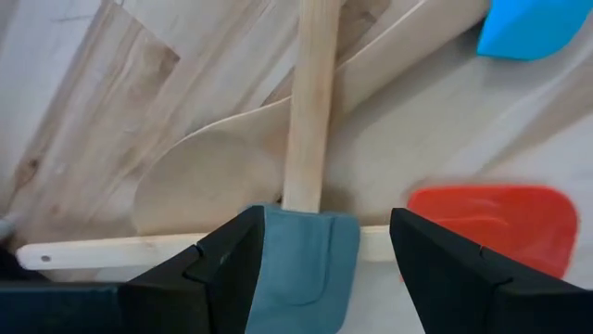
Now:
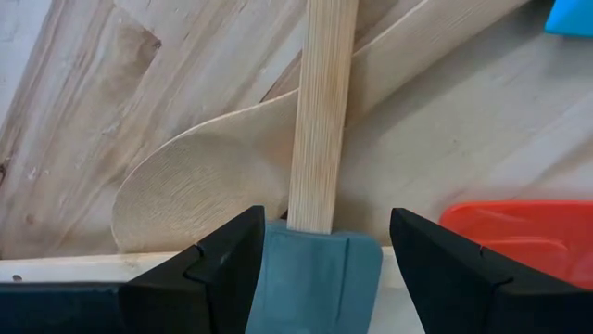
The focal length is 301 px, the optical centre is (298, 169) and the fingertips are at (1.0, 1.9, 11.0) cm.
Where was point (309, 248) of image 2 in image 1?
[300, 224]
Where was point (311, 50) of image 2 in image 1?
[302, 67]
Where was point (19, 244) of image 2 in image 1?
[45, 230]
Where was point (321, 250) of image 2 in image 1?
[310, 226]
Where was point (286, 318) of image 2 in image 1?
[281, 288]
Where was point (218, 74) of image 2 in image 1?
[226, 83]
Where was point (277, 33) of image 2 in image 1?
[275, 52]
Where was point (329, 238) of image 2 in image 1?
[317, 217]
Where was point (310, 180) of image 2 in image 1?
[301, 170]
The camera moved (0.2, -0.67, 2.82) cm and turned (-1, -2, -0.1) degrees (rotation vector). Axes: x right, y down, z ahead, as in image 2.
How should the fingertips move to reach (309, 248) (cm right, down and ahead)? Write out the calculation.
Same point in image 1: (300, 224)
Lens distortion: small
Corrected for the turn = (300, 224) rotated by (1, 2, 0.1) degrees = (310, 219)
Disparity in y = 219 - 248 = -29 px
Pixels from centre = 219 - 169 = 50 px
Depth = (focal length × move down - pixels from centre × move ahead) / disparity = (301 × (-0.67) - 50 × 2.82) / (-29) = (-201.67 - 141) / (-29) = -342.67 / (-29) = 11.8 cm
Right of the camera = (x - centre x) × depth / focal length = (309 - 298) × 11.8 / 301 = 0.4 cm
Down from the camera = (y - centre y) × depth / focal length = (248 - 169) × 11.8 / 301 = 3.1 cm
From the fingertips = (right, down, depth) - fingertips = (0.4, 3.1, 11.8) - (1.0, 1.9, 11.0) = (-0.6, 1.2, 0.8) cm
Would the fingertips close on that exact spot? maybe
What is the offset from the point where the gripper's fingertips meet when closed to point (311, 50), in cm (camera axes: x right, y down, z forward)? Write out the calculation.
Same point in image 1: (302, 67)
Lens distortion: small
Corrected for the turn = (302, 67) rotated by (1, 2, 0.1) degrees = (313, 61)
Disparity in y = 61 - 50 = 11 px
Pixels from centre = 61 - 169 = -108 px
Depth = (focal length × move down - pixels from centre × move ahead) / disparity = (301 × (-0.67) - (-108) × 2.82) / 11 = (-201.67 - (-304.56)) / 11 = 102.89 / 11 = 9.4 cm
Right of the camera = (x - centre x) × depth / focal length = (311 - 298) × 9.4 / 301 = 0.4 cm
Down from the camera = (y - centre y) × depth / focal length = (50 - 169) × 9.4 / 301 = -3.7 cm
From the fingertips = (right, down, depth) - fingertips = (0.4, -3.7, 9.4) - (1.0, 1.9, 11.0) = (-0.6, -5.6, -1.6) cm
Would the fingertips close on that exact spot? no
